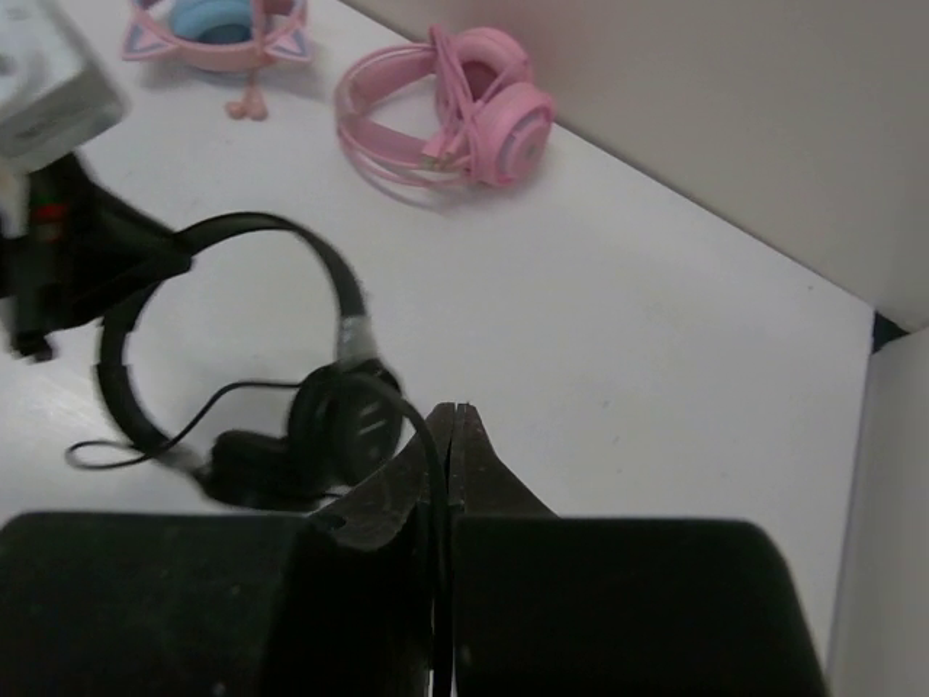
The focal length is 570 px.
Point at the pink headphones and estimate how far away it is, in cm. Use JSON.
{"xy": [495, 115], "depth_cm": 53.9}
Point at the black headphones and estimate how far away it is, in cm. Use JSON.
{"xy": [343, 420], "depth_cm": 29.9}
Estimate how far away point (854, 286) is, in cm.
69.4
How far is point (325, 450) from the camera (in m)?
0.298
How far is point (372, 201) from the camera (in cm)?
57.9
